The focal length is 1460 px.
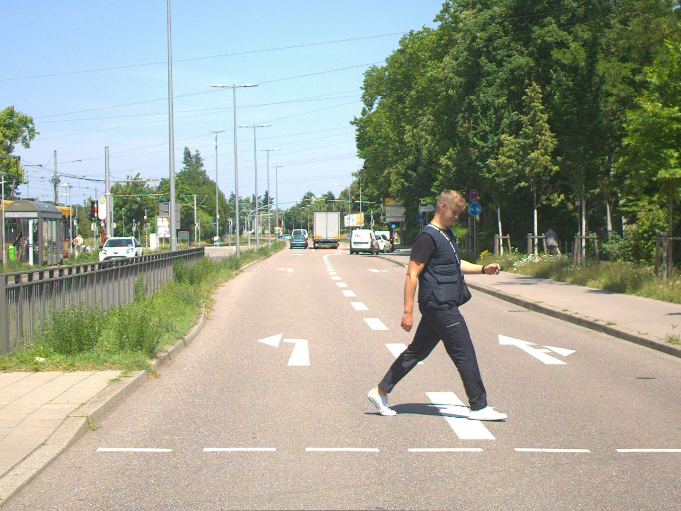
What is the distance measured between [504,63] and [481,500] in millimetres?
52731

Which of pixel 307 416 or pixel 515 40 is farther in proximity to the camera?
pixel 515 40

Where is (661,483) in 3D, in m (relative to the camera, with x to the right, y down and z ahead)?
(1.92, 1.36, 8.77)

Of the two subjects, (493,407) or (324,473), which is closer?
(324,473)

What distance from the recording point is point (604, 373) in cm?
1563

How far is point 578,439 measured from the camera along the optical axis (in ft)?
35.1

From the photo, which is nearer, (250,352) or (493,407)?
(493,407)

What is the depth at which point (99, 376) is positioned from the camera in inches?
554

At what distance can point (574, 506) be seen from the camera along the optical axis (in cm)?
801

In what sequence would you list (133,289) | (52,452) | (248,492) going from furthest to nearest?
(133,289) → (52,452) → (248,492)

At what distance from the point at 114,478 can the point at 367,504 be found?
1.80m

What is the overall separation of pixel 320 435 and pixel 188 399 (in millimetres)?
2593

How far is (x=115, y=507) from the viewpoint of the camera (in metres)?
7.99

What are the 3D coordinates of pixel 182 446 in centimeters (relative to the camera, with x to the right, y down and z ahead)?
(-110, 132, 1016)

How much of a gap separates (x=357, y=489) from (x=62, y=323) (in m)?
7.73

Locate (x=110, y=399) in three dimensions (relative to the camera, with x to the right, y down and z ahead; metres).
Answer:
(-1.91, 1.19, 12.09)

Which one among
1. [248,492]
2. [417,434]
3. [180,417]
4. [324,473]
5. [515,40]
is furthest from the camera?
[515,40]

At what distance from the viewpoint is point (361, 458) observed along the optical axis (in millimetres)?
9654

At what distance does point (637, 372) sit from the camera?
618 inches

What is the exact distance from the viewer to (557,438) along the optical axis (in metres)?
10.7

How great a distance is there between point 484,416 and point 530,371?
450 cm

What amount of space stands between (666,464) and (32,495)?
4.01 metres

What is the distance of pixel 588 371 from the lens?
1575cm
